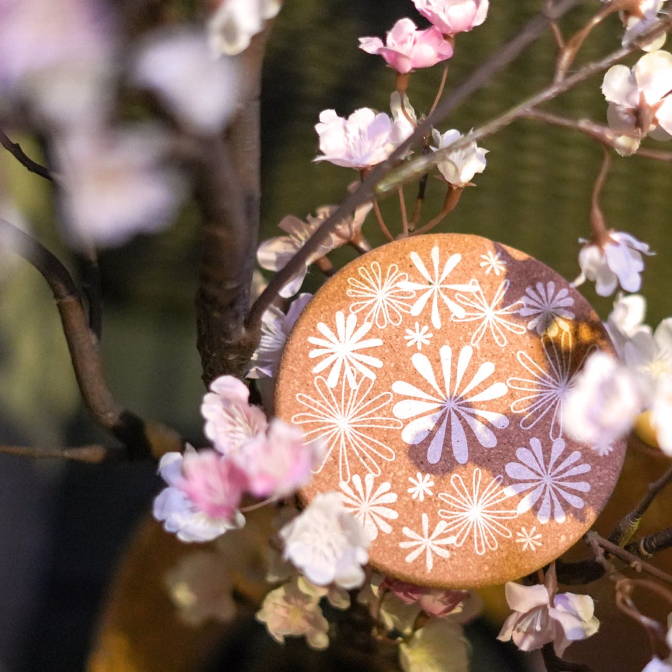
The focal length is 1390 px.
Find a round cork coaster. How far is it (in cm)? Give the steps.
Location: (451, 407)
Edges: (385, 245), (517, 578)
Apparent size = √((517 - 385)² + (578 - 245)²) = 358 px
Physical size ≈ 11.2 cm
Depth = focal length × physical size / apparent size = 1390 × 11.2 / 358 = 43.5 cm
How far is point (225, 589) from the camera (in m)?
0.495
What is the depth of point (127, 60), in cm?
30.6
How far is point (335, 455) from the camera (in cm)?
42.8
